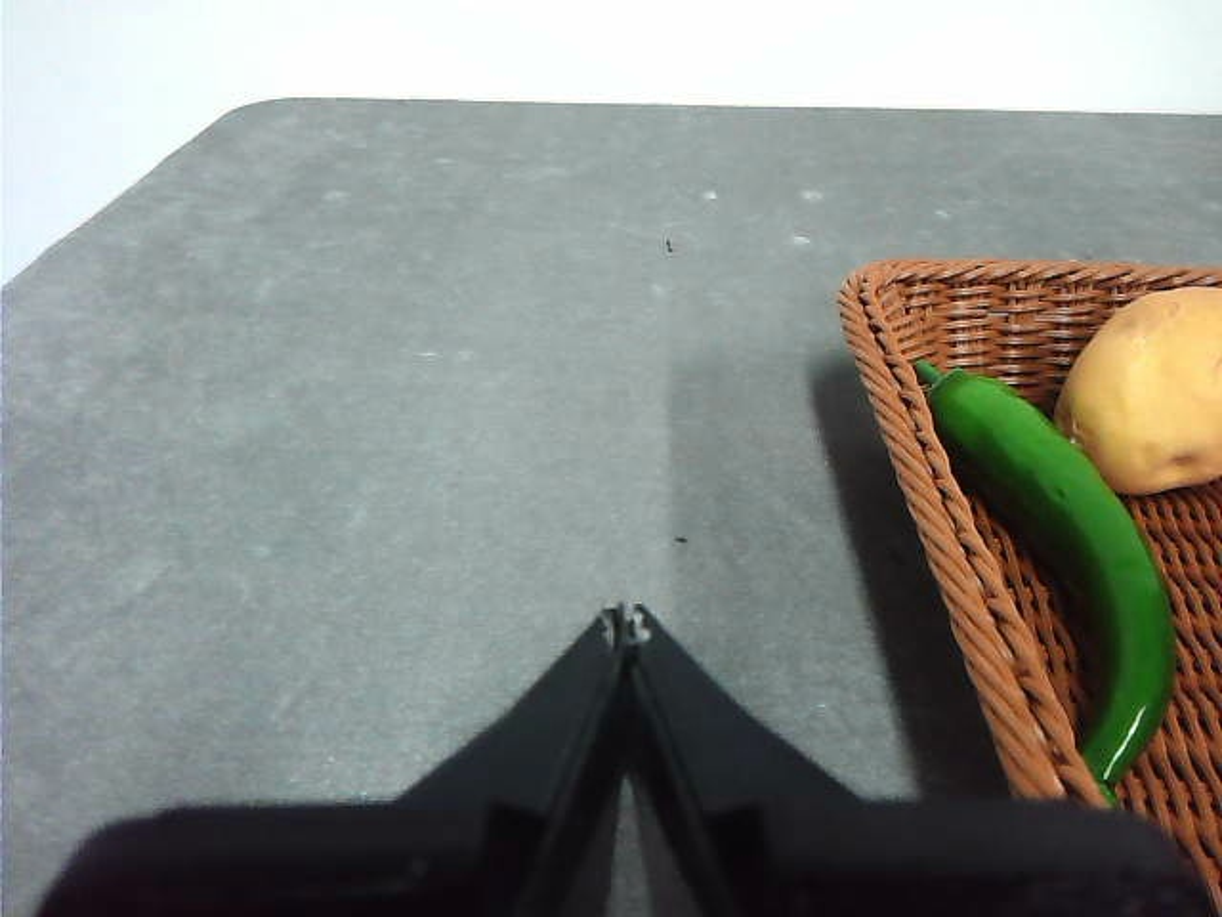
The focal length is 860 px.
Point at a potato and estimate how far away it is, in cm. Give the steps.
Location: (1152, 388)
Edge pixels: (1137, 298), (1137, 493)
Span in the image = 493 − 298 = 195 px
Actual span ≈ 6.8 cm
Distance = focal length × actual span / span in the image = 860 × 6.8 / 195 = 30.0 cm
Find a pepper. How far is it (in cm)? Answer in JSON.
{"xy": [1070, 535], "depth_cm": 25.6}
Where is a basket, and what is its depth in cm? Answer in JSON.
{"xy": [917, 497], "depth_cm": 22.7}
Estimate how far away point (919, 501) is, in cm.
22.6
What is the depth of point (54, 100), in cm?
68.8
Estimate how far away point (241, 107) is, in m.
0.694
